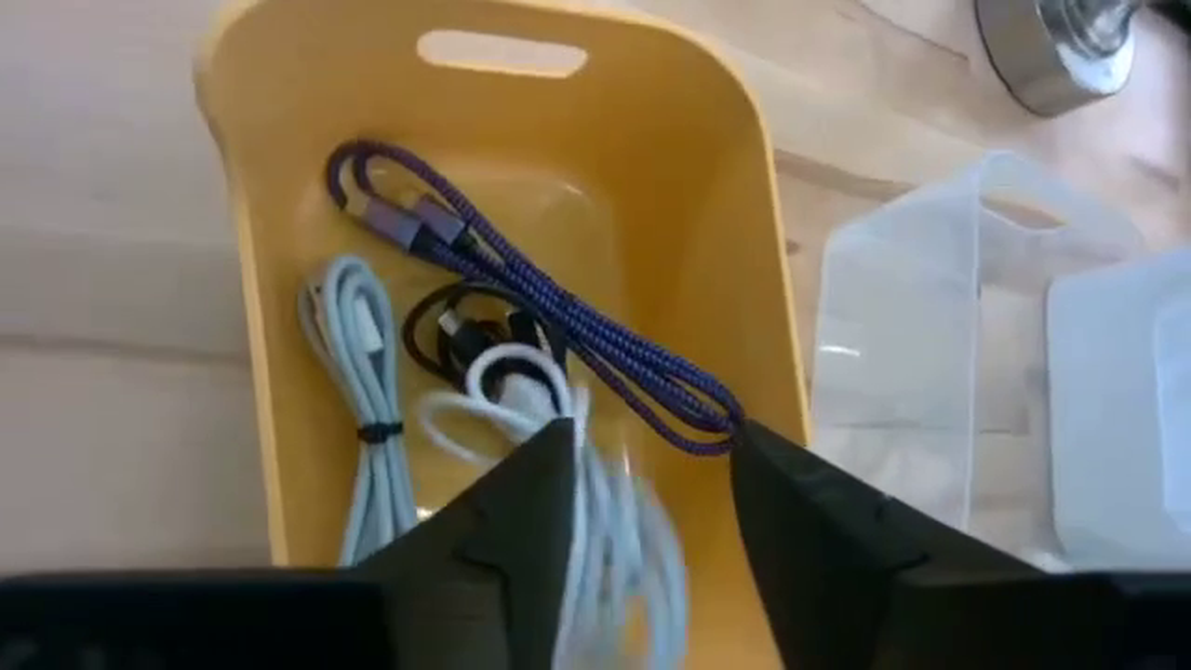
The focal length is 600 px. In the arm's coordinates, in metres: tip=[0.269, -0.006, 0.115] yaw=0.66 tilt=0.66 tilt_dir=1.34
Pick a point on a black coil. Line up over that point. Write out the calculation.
Black coil: pixel (475, 335)
Going straight down, the gripper lands at: (482, 415)
Offset right in the image ≈ 0.000 m
Offset up in the image ≈ 0.025 m
Image right, in the arm's axes = (cos(yaw), sin(yaw)) = (cos(0.66), sin(0.66)) = (0.790, 0.613)
Image up, in the arm's axes = (-sin(yaw), cos(yaw)) = (-0.613, 0.790)
Move = offset right × image right + offset up × image up = 0.000 × (0.790, 0.613) + 0.025 × (-0.613, 0.790) = (-0.015, 0.020) m
New position = tip + move = (0.269, -0.006) + (-0.015, 0.020) = (0.254, 0.014) m
Distance to move = √((-0.015)² + 0.020²) = 0.025 m
Lined up already (within 0.02 m)? 0.025 ≥ 0.02, so no
